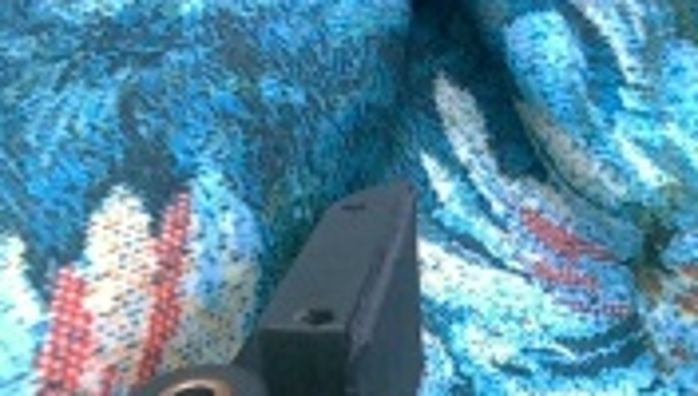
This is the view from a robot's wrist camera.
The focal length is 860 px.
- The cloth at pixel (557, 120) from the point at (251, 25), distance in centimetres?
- Roughly 5.0 cm
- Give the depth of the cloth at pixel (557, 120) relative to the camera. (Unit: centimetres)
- Roughly 13.4 cm
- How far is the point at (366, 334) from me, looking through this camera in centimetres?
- Roughly 7.1 cm
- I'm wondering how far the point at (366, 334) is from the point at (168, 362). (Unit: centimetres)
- Roughly 2.4 cm
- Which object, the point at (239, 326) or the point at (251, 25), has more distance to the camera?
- The point at (251, 25)
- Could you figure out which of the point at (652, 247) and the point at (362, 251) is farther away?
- The point at (652, 247)
